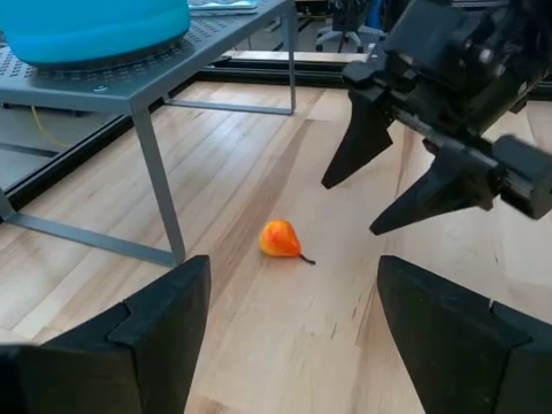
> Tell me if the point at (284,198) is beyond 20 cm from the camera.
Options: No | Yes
Yes
